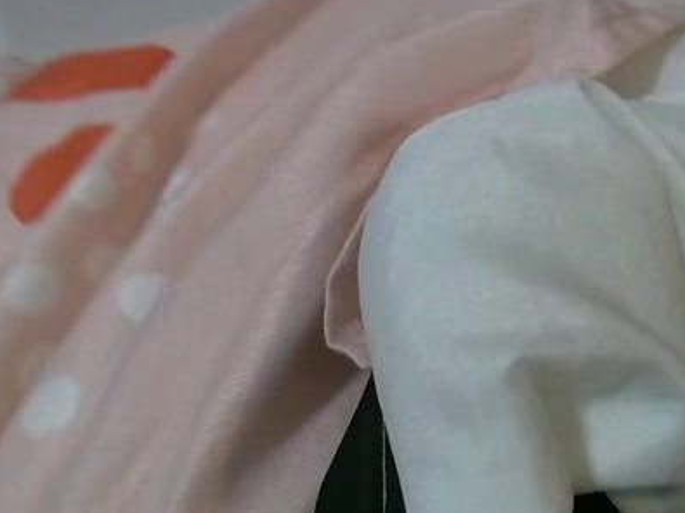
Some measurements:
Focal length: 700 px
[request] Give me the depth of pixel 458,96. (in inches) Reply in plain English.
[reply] The z-distance from the camera to pixel 458,96 is 4 inches.
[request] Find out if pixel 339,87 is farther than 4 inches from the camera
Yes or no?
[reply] yes
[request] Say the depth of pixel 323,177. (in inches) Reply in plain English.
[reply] Pixel 323,177 lies at roughly 4 inches from the camera.
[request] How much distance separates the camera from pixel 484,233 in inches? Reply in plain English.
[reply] Along the camera's viewing axis, pixel 484,233 is 3 inches out.
